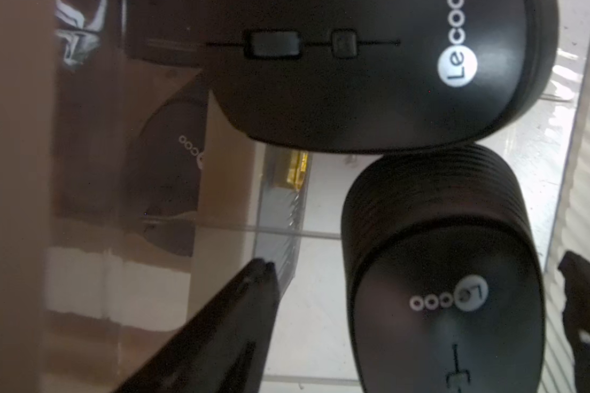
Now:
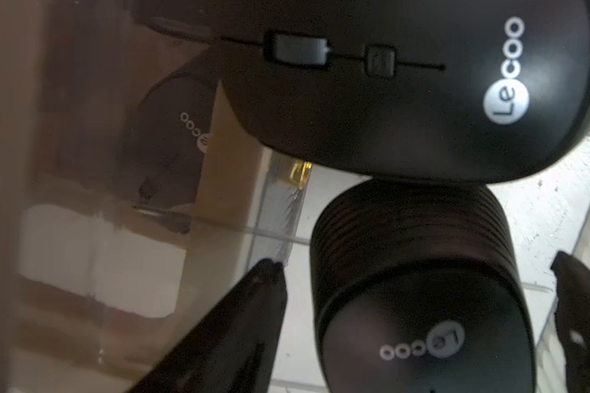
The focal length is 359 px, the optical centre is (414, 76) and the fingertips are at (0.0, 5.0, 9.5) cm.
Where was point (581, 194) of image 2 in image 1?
[557, 159]
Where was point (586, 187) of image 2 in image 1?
[560, 152]
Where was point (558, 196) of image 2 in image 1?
[539, 165]
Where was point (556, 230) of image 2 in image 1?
[539, 194]
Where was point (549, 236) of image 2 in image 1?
[535, 203]
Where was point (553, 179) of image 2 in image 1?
[534, 149]
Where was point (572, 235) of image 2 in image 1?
[553, 197]
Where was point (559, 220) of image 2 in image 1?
[542, 185]
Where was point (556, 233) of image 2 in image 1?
[540, 197]
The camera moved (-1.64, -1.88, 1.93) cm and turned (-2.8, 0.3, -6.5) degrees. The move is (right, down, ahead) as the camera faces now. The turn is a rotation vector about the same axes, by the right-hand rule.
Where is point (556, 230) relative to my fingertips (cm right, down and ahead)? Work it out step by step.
In image 1: (539, 194)
Lens distortion: small
Corrected for the turn = (539, 194) rotated by (2.8, -0.3, 6.5) degrees = (522, 188)
Disparity in y = 188 - 230 = -42 px
Pixels from centre = 188 - 76 = 112 px
Depth = (focal length × move down - pixels from centre × move ahead) / disparity = (359 × (-1.88) - 112 × 1.93) / (-42) = (-674.92 - 216.16) / (-42) = -891.08 / (-42) = 21.2 cm
Right of the camera ≈ 8.4 cm
Down from the camera ≈ 8.5 cm
From the fingertips = (right, down, depth) - fingertips = (8.4, 8.5, 21.2) - (0.0, 5.0, 9.5) = (8.4, 3.5, 11.7) cm
Would closing now pinch that exact spot? no
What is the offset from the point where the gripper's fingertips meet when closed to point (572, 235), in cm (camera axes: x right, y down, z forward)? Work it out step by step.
In image 1: (553, 197)
Lens distortion: small
Corrected for the turn = (553, 197) rotated by (2.8, -0.3, 6.5) degrees = (535, 192)
Disparity in y = 192 - 235 = -43 px
Pixels from centre = 192 - 76 = 116 px
Depth = (focal length × move down - pixels from centre × move ahead) / disparity = (359 × (-1.88) - 116 × 1.93) / (-43) = (-674.92 - 223.88) / (-43) = -898.8 / (-43) = 20.9 cm
Right of the camera ≈ 9.2 cm
Down from the camera ≈ 8.7 cm
From the fingertips = (right, down, depth) - fingertips = (9.2, 8.7, 20.9) - (0.0, 5.0, 9.5) = (9.2, 3.7, 11.4) cm
Would closing now pinch that exact spot? no
